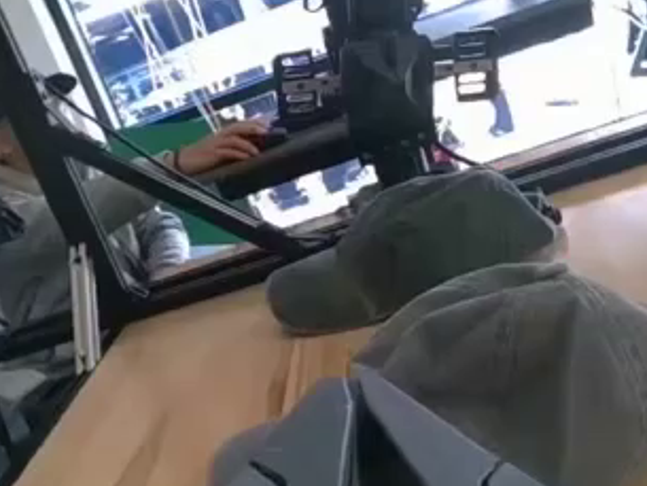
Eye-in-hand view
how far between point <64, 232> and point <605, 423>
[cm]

63.9 centimetres

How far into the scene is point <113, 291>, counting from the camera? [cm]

81.2 centimetres

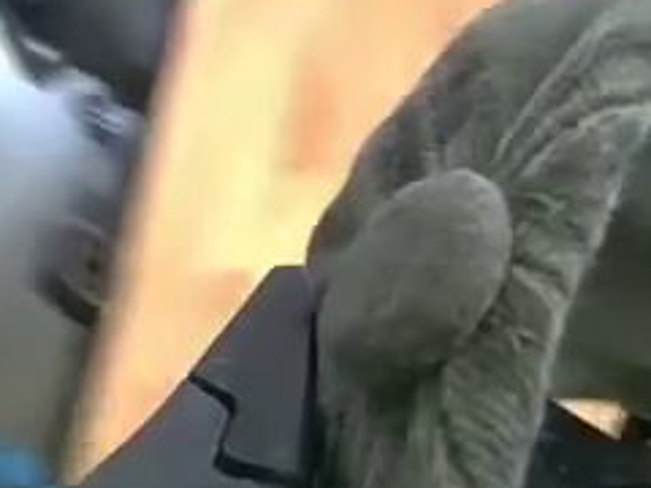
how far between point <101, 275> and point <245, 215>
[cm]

9.8 centimetres

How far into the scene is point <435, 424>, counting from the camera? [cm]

7.0 centimetres

